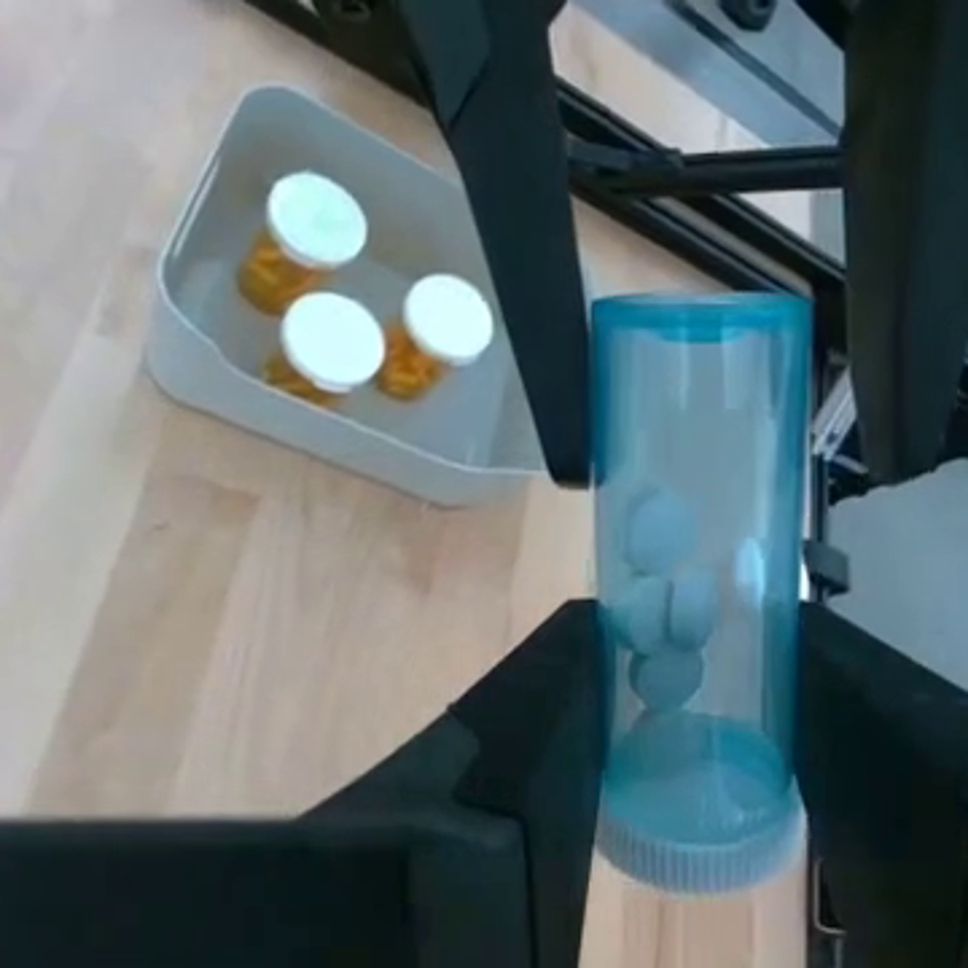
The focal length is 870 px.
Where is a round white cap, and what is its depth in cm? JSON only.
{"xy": [332, 334], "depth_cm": 38.3}
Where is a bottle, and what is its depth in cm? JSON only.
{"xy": [307, 243], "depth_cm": 38.9}
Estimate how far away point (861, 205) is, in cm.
9.5
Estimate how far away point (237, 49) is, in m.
0.48
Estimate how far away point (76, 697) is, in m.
0.34
